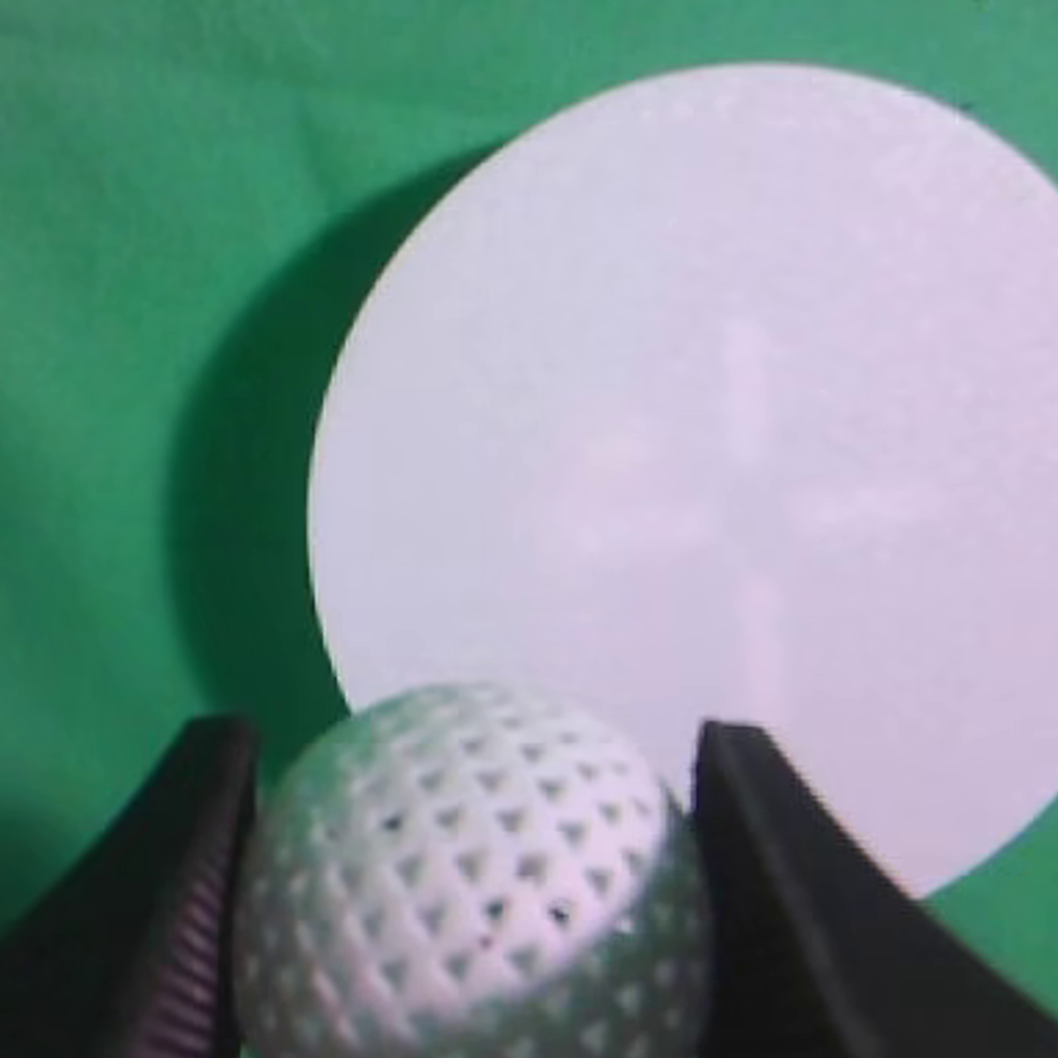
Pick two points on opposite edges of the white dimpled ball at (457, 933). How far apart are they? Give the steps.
Real size ~ 3.4 cm
Edges: (238, 933), (705, 933)
Size in the image = 705 - 238 = 467 px
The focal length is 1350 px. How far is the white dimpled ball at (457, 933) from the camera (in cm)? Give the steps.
Depth = focal length * real size / size in the image = 1350 * 3.4 / 467 = 9.8 cm
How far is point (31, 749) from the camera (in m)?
0.198
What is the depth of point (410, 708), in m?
0.108
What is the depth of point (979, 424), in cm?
18.4
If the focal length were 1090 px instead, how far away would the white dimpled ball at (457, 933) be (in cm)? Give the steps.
Depth = focal length * real size / size in the image = 1090 * 3.4 / 467 = 7.9 cm
